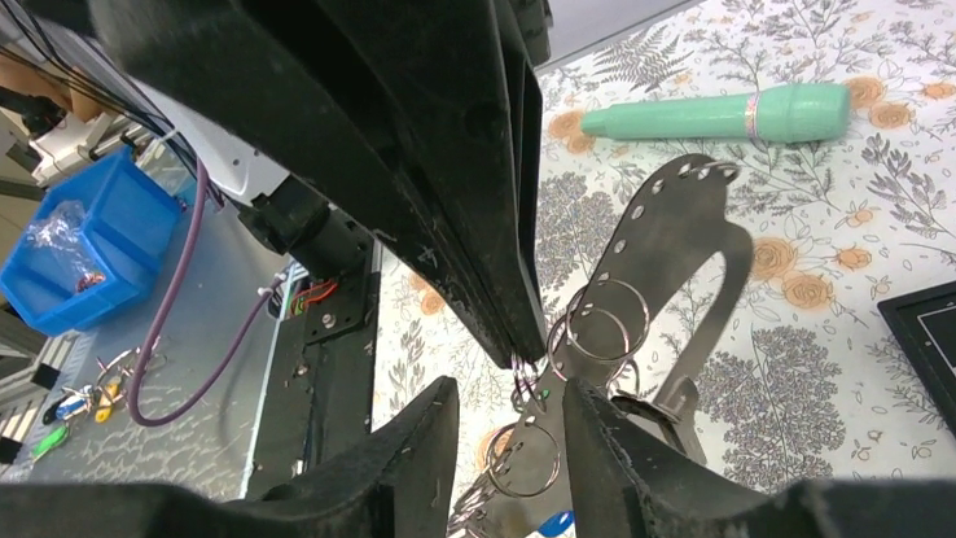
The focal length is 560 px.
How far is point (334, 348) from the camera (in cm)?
54.0
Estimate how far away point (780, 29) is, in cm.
54.5
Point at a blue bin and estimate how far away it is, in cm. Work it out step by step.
Location: (131, 213)
Edges: (21, 314), (158, 187)
Size in pixels = sqrt((158 - 21)**2 + (314 - 187)**2) = 187 px
Physical size ~ 24.5 cm
Depth = focal length * physical size / size in pixels = 560 * 24.5 / 187 = 73.4 cm
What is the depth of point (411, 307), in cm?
53.1
